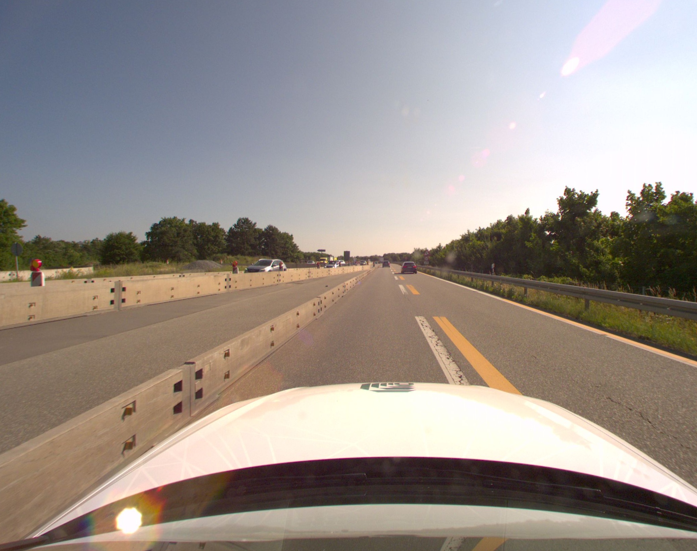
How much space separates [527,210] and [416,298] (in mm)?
20049

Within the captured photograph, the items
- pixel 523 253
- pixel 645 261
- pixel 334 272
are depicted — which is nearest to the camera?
pixel 645 261

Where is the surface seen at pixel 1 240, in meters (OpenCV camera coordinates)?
(-48.32, -5.00, 51.51)

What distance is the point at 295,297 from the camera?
1418cm

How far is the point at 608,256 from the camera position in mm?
13039

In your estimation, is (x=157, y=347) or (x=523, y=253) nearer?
(x=157, y=347)

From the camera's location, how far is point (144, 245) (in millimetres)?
78826

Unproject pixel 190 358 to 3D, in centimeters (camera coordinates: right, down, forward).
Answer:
(-160, 83, 362)

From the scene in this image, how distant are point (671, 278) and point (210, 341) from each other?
46.1 ft

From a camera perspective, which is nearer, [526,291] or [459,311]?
[459,311]

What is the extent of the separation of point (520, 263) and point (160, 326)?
2317 cm

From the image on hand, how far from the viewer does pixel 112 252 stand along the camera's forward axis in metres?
83.8

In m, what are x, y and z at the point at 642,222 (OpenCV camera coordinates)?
(11.81, -2.09, 11.79)

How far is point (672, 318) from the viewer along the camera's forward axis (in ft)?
21.9

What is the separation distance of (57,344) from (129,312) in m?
3.53

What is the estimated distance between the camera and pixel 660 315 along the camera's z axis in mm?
6513

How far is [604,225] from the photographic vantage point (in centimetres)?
1835

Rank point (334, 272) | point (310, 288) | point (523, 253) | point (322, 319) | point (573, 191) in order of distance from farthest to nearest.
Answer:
1. point (334, 272)
2. point (523, 253)
3. point (573, 191)
4. point (310, 288)
5. point (322, 319)

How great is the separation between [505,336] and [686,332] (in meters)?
3.54

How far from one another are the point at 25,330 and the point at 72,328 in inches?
28.6

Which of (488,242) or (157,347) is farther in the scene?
(488,242)

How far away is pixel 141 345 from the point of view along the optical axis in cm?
636

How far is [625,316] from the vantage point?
7159 millimetres
